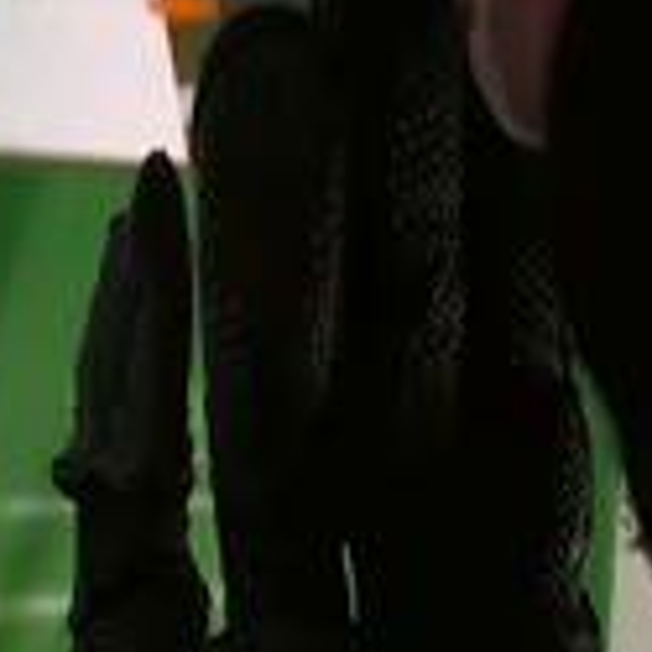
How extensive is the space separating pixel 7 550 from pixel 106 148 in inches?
42.19

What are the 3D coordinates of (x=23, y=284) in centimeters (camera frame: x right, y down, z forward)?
(-60.3, -4.6, 119.9)

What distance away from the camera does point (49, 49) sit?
21.6 cm

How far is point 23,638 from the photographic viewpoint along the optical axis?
1.24 m

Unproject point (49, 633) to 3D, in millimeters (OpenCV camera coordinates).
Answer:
(-582, 366, 1250)

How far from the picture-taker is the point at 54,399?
1.22 meters

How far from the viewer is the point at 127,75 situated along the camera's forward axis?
0.23m

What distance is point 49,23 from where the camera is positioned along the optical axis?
197mm

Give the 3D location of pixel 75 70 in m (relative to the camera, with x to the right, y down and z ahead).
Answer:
(-0.097, -0.056, 0.234)

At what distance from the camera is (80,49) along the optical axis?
0.21m

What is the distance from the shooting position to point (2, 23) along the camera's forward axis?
7.76 inches

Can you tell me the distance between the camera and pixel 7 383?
120.4cm

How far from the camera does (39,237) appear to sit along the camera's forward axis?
3.930 ft
